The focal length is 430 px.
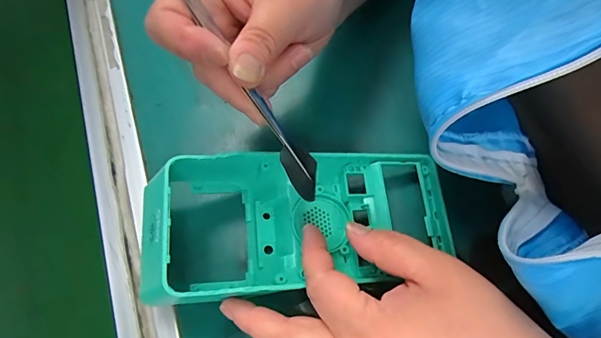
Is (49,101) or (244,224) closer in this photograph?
(244,224)

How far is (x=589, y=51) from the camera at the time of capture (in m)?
0.150

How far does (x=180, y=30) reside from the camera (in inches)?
7.79

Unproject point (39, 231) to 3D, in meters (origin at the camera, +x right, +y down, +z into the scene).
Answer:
(-0.364, 0.087, 0.595)

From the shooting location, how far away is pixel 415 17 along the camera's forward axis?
247mm

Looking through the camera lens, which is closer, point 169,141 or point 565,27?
point 565,27

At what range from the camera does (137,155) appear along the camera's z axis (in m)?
0.315

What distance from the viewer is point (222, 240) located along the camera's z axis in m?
0.285

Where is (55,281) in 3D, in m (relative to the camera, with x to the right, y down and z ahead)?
(-0.354, 0.163, 0.617)

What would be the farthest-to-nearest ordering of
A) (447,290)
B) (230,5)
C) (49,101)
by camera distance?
1. (49,101)
2. (230,5)
3. (447,290)

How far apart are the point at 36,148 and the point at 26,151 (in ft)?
0.038

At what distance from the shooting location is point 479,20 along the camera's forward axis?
207 millimetres

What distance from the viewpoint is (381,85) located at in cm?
32.4

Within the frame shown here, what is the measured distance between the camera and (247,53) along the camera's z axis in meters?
0.204

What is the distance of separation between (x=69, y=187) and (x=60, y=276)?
0.435ft

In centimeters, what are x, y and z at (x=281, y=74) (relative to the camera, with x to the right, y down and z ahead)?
(-1.0, -5.1, 23.0)

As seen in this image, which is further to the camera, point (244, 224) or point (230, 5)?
point (244, 224)

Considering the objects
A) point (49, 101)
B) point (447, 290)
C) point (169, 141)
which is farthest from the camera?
point (49, 101)

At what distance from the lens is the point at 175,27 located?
0.652 feet

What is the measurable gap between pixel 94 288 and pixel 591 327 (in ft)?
2.137

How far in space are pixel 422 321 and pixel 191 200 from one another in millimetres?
170

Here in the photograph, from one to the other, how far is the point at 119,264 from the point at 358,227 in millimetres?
167

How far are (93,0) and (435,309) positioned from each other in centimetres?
38.3
